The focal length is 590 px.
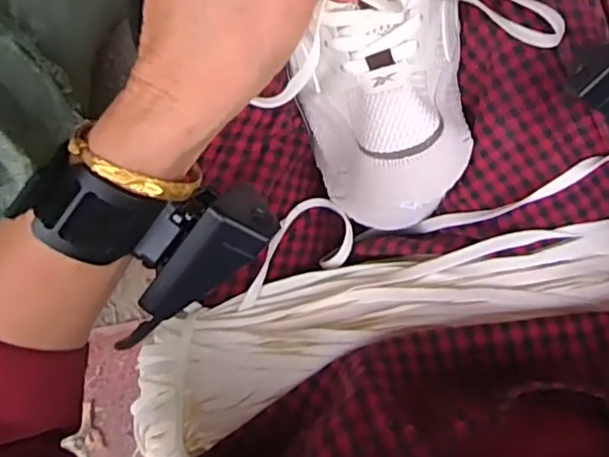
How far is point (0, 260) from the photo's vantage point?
0.253m

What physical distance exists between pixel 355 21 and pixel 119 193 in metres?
0.166

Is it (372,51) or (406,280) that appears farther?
(406,280)

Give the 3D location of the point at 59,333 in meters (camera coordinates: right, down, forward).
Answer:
(-0.100, 0.042, 0.267)

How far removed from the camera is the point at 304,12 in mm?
218

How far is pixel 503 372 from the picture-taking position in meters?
0.313

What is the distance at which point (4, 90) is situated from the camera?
60.4cm

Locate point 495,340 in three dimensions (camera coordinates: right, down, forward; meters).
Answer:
(0.105, 0.061, 0.319)

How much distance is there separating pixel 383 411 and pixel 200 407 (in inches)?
5.79

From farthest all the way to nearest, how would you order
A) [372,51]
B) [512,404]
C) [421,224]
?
[421,224] > [372,51] > [512,404]

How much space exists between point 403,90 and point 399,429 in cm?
17.9

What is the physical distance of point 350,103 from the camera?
349 millimetres

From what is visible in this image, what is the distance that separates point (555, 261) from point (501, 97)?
10.5cm

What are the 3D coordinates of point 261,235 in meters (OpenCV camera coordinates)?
(-0.017, 0.002, 0.259)

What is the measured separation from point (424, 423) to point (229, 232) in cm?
12.3

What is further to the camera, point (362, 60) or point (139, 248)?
point (362, 60)

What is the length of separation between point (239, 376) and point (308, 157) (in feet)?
0.477

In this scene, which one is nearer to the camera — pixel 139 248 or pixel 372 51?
pixel 139 248

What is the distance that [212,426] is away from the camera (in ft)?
1.259

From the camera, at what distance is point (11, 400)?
0.267m

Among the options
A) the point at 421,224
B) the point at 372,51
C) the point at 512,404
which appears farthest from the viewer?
the point at 421,224

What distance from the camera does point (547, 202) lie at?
348mm

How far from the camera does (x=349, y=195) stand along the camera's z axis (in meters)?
0.375
